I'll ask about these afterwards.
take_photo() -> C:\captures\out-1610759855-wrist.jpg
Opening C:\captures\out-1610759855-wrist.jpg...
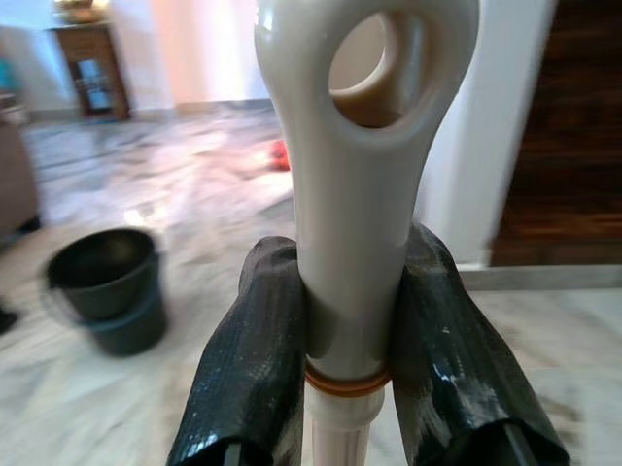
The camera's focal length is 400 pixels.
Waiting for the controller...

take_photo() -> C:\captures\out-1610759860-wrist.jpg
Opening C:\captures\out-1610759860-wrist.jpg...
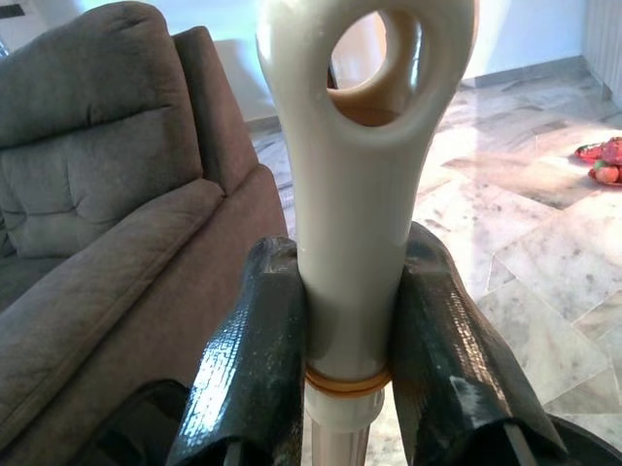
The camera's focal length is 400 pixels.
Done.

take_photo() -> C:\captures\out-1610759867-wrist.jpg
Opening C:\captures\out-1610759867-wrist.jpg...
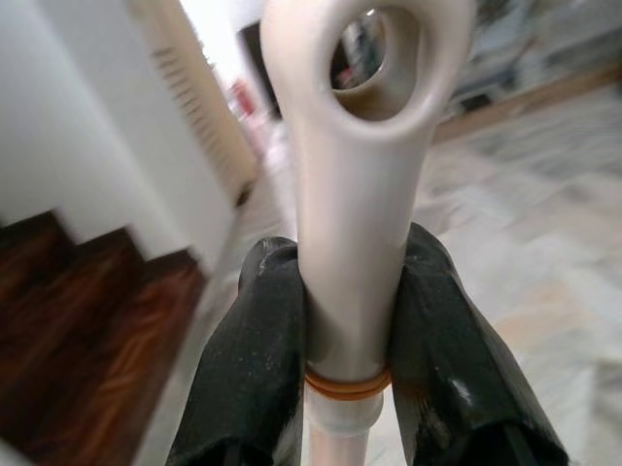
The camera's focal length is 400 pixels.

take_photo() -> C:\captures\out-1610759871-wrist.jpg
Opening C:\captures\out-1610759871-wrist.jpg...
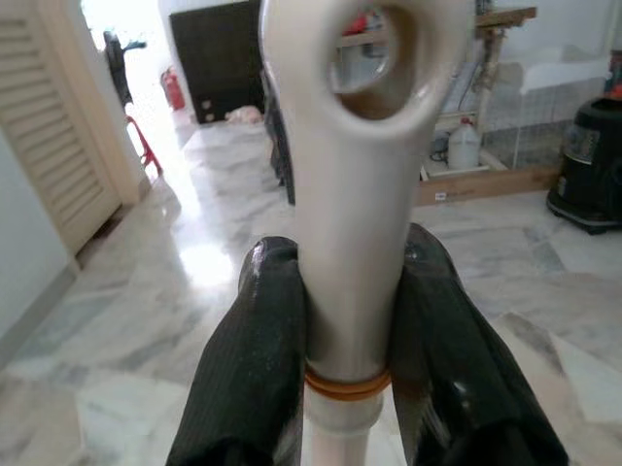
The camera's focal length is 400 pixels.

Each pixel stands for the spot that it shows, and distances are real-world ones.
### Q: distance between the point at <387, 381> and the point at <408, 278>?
Approx. 2.7 centimetres

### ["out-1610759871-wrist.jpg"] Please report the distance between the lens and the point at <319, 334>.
Approx. 7.9 centimetres

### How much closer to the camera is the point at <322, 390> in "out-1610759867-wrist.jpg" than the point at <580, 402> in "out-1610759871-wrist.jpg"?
78.2 centimetres

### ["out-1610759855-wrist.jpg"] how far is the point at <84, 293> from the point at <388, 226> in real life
Approx. 98.6 centimetres

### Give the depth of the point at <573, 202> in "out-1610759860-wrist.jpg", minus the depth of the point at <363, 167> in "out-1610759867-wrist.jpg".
125.1 centimetres

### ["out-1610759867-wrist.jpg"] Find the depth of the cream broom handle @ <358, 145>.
Approx. 5.9 centimetres

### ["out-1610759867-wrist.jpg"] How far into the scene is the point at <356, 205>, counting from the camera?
Approx. 6.4 centimetres

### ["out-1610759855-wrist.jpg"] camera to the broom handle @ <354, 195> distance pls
Approx. 6.2 centimetres

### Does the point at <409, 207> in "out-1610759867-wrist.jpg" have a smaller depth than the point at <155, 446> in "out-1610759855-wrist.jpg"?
Yes

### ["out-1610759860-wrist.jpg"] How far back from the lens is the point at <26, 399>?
Approx. 53.1 centimetres

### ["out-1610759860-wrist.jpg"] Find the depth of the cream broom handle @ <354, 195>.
Approx. 6.2 centimetres

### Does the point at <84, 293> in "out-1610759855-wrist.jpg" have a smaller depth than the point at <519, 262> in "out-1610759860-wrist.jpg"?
Yes

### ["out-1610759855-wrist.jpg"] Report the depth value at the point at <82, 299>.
Approx. 90.0 centimetres

